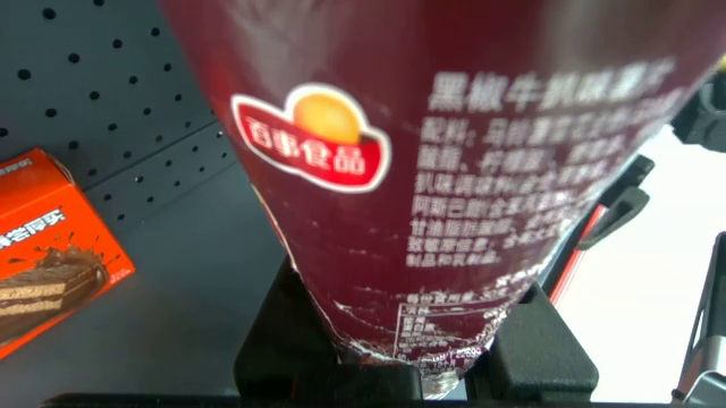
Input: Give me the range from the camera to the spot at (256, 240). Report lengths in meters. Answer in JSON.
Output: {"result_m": 0.313}
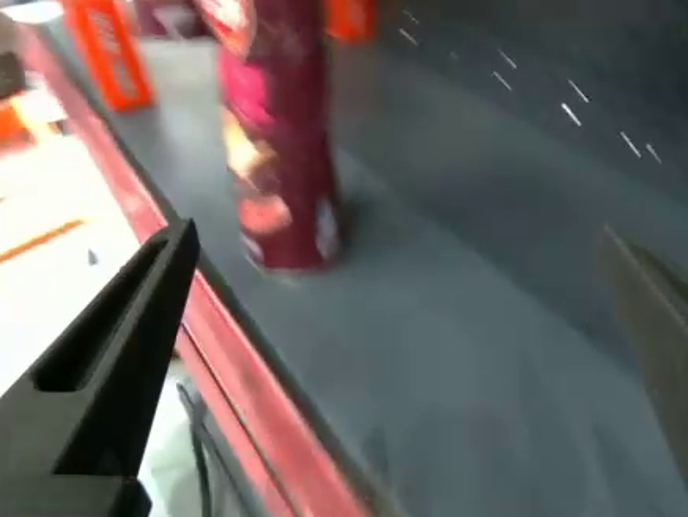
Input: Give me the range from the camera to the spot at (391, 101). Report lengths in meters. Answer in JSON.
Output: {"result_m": 0.497}
